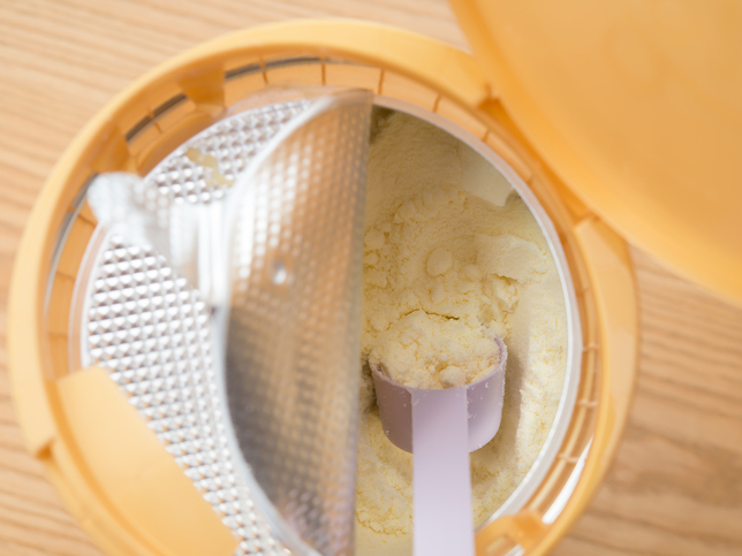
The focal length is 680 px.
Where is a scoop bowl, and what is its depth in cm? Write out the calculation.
Pixel: (475, 396)
Edges: (379, 410), (502, 400)
Apparent span = √((502 − 379)² + (410 − 400)²) = 123 px
Physical span ≈ 3.2 cm
Depth = focal length × physical span / apparent span = 680 × 3.2 / 123 = 17.7 cm
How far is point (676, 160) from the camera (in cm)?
12.3
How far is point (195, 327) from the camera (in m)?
0.148
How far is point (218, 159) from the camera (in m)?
0.151
